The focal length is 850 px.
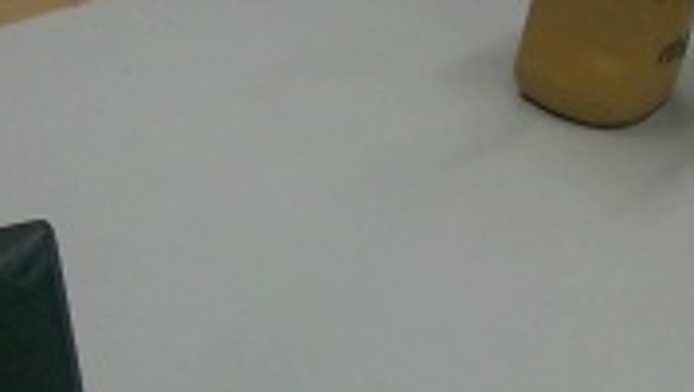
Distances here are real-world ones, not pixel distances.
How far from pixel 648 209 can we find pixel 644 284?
0.160ft

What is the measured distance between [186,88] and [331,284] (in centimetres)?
15.3

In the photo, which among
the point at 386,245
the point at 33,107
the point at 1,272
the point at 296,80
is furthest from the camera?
the point at 296,80

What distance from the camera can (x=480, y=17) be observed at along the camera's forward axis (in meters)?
0.48

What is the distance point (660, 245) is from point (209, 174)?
0.570 ft

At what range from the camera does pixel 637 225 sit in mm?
317

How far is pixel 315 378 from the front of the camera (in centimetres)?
24.8

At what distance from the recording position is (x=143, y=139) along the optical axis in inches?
14.17

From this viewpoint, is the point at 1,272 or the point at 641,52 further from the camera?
the point at 641,52

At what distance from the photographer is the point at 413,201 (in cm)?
32.7

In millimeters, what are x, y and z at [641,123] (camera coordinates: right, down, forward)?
(136, -33, 385)

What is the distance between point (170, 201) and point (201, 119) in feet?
0.20

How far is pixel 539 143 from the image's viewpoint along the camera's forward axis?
0.37 m

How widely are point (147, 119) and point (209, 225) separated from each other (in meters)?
0.08

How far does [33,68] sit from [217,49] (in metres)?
0.08

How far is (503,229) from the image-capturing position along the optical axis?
31.2 cm

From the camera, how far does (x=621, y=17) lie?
1.155 feet

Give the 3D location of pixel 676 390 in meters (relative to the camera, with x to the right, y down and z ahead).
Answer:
(0.100, 0.059, 0.245)

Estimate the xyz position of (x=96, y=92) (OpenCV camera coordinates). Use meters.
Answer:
(-0.108, -0.044, 0.392)

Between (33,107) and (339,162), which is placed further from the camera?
(33,107)

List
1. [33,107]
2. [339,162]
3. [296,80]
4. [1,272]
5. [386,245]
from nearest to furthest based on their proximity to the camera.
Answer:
[1,272]
[386,245]
[339,162]
[33,107]
[296,80]

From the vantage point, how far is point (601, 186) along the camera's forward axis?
1.114 ft

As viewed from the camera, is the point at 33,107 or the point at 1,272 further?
the point at 33,107
